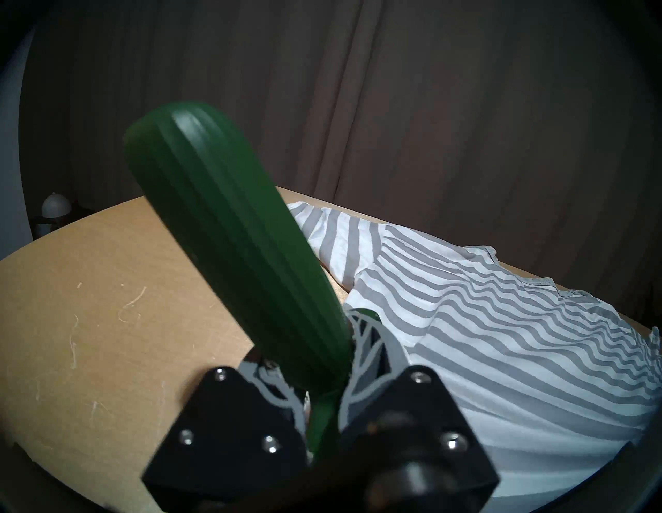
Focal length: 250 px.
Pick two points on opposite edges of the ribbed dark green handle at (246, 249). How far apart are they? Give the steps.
Real span ≈ 2.8 cm
Edge pixels: (204, 277), (293, 219)
Span in the image = √((293 - 204)² + (277 - 219)²) = 106 px
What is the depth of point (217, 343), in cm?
15.5
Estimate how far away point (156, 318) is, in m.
0.157
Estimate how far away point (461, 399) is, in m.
0.158
